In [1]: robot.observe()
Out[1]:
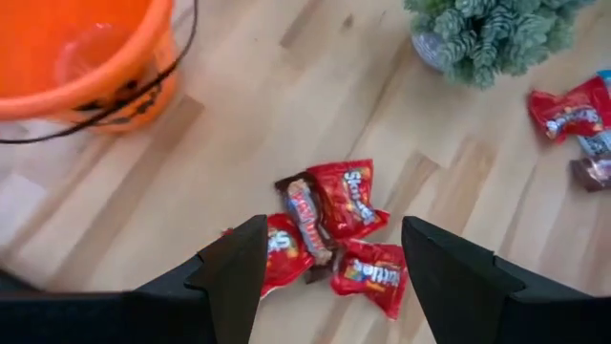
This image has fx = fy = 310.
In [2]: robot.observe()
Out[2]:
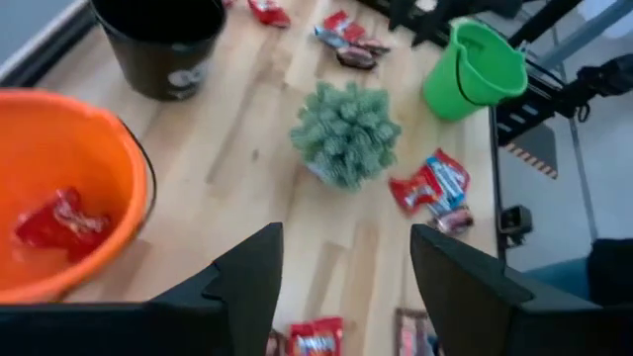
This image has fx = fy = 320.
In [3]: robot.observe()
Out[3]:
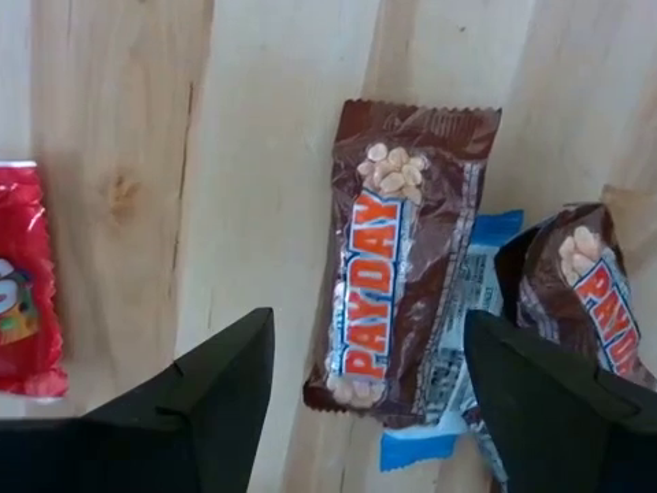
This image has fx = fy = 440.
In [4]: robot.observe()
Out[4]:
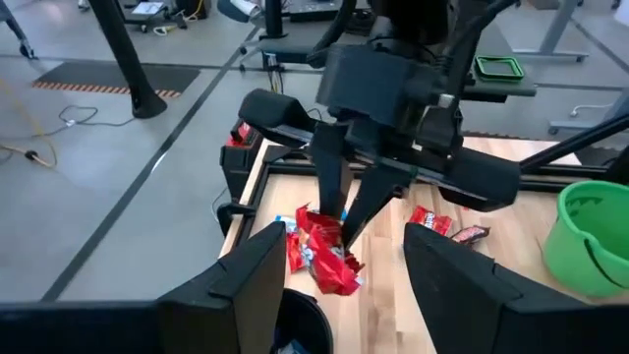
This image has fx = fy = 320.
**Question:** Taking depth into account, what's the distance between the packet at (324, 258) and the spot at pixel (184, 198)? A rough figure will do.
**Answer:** 183 cm

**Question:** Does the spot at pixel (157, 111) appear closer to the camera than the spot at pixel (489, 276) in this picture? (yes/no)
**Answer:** no

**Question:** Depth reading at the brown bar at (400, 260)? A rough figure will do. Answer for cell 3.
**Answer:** 13 cm

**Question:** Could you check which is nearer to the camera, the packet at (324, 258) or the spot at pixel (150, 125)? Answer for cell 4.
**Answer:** the packet at (324, 258)

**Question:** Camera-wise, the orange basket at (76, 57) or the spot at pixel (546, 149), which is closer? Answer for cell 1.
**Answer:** the orange basket at (76, 57)

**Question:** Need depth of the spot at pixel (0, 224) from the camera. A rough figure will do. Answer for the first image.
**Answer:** 26 cm

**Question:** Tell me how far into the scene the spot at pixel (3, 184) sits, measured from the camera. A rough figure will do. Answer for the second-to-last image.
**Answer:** 12 cm

